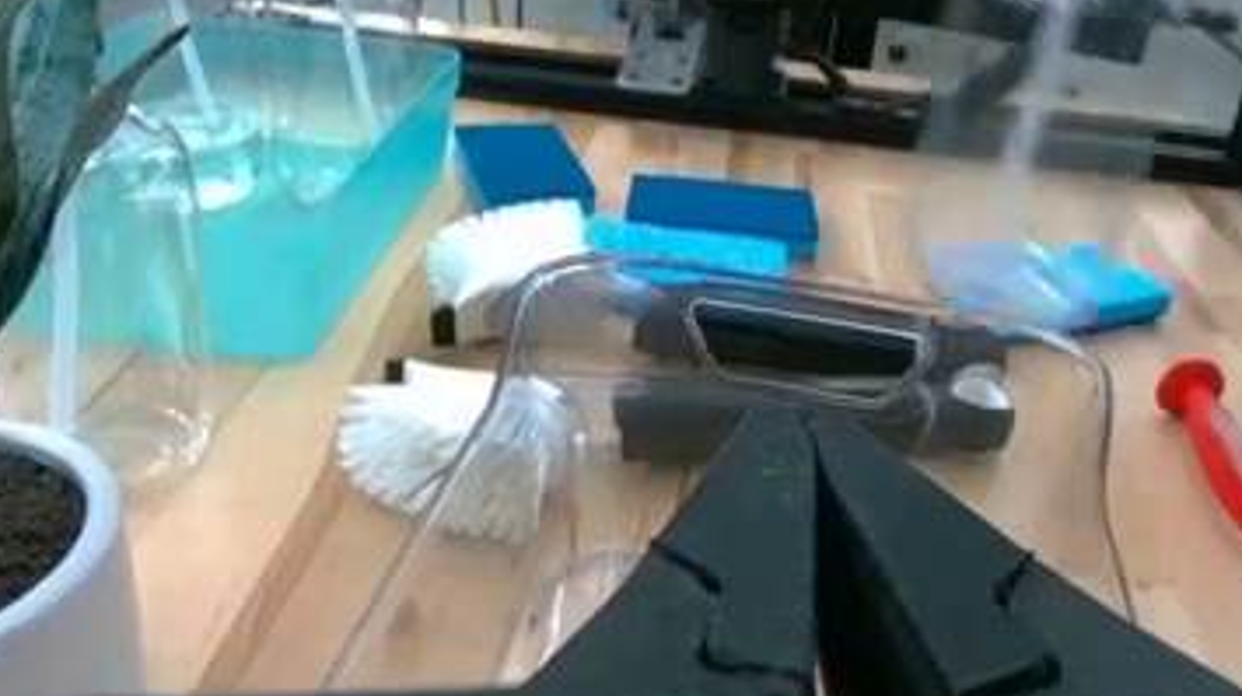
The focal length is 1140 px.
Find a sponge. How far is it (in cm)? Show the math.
Position in the image: (516, 155)
Endpoints: (463, 167), (582, 167)
Size in pixels = 582 - 463 = 119 px
Actual size ≈ 6.7 cm
Depth = focal length · actual size / size in pixels = 1140 · 6.7 / 119 = 64.2 cm
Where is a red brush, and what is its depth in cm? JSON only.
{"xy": [1191, 382], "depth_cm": 51.3}
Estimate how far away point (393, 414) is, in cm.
44.7
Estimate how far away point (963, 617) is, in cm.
6.7
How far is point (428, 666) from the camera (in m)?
0.356
